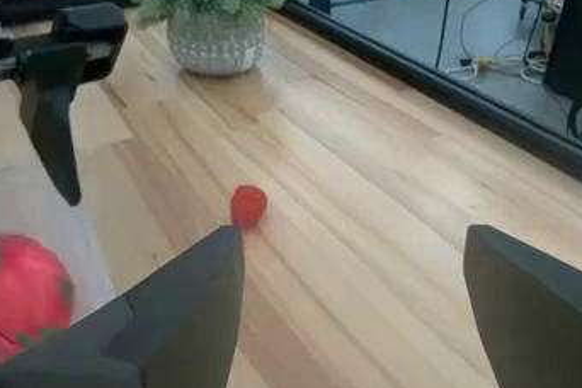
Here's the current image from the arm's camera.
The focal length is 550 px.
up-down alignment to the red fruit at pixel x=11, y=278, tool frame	down 83mm
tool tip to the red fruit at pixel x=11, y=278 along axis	110mm
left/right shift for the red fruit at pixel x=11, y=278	left 143mm
